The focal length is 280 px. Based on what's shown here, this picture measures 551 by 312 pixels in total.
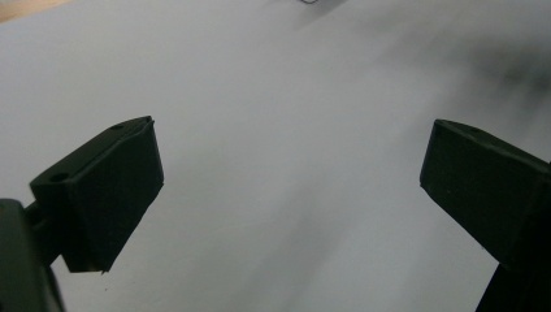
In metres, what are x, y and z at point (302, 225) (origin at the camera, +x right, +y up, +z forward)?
(0.017, -0.045, 0.184)

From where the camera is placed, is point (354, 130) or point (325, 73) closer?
point (354, 130)

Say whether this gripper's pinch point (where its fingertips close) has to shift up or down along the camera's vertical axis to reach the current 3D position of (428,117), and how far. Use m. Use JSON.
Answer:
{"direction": "up", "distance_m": 0.029}

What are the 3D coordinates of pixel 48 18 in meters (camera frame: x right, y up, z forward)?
(-0.263, 0.159, 0.325)

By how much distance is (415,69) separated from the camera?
0.282 m

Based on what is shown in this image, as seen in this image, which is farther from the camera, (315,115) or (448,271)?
(315,115)

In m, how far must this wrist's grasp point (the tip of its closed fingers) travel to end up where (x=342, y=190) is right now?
0.105

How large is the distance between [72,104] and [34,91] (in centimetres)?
4.3

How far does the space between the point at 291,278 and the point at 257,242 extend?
3.0cm

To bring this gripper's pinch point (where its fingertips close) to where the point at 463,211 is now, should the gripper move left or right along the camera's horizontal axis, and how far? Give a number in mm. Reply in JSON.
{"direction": "right", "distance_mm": 49}

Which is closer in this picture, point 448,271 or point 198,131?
point 448,271

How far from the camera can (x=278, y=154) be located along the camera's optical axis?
0.713 feet

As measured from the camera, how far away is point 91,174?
62mm

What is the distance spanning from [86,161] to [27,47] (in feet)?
1.091

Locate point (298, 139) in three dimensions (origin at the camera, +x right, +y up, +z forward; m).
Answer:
(0.018, 0.013, 0.226)

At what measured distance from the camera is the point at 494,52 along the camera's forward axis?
0.988 ft

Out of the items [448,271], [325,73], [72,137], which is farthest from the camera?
[325,73]

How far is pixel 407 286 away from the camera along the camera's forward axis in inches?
6.43

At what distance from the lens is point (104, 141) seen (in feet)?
0.242

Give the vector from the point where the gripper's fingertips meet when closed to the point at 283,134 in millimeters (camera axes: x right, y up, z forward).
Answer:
(2, 13, 121)

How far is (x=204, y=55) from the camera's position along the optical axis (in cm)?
28.9

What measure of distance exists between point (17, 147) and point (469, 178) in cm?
28.8

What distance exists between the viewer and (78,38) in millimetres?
303

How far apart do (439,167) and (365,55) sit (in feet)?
0.772

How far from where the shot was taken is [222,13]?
337 mm

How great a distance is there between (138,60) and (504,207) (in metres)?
0.308

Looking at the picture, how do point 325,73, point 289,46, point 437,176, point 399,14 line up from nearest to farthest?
1. point 437,176
2. point 325,73
3. point 289,46
4. point 399,14
